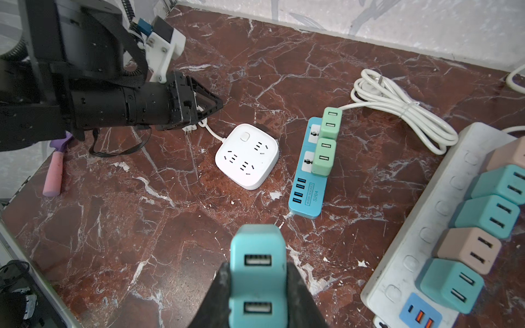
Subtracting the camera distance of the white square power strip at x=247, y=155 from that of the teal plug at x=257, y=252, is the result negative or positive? negative
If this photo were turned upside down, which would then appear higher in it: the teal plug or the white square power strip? the teal plug
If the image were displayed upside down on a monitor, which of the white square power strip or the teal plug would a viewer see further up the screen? the teal plug
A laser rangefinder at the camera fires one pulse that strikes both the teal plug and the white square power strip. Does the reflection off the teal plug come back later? no
